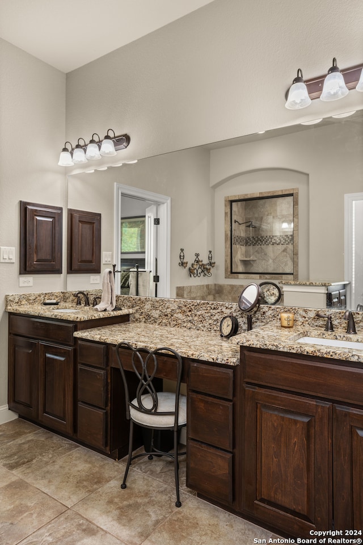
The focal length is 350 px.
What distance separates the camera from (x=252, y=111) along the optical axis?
90.3 inches

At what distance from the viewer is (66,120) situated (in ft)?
11.4

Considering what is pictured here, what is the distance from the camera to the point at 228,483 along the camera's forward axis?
5.71ft

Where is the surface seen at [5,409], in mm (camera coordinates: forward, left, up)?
(2979, 1497, -1164)

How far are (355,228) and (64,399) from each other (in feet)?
7.28

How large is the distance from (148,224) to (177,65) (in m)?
1.22

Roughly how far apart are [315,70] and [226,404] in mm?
1953

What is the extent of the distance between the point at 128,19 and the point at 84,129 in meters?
1.00

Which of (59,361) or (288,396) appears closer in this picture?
(288,396)

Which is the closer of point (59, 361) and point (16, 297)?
point (59, 361)

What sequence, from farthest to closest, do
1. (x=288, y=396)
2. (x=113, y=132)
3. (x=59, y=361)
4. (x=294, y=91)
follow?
(x=113, y=132) → (x=59, y=361) → (x=294, y=91) → (x=288, y=396)

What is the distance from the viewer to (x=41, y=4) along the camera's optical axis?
254cm

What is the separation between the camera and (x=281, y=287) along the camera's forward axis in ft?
7.14

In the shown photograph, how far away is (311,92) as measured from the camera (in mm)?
2043

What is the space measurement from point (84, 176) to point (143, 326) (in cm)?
157

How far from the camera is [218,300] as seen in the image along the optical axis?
2.42 metres

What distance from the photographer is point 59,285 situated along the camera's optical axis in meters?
3.39

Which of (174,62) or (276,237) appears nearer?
(276,237)

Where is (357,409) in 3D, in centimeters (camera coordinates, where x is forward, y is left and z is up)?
(141, -70, -55)

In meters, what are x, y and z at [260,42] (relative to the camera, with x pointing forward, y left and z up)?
(2.26, -0.51, 1.48)

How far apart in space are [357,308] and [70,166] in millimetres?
2794

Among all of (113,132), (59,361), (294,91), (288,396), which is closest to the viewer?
(288,396)

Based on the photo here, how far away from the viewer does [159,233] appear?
268cm
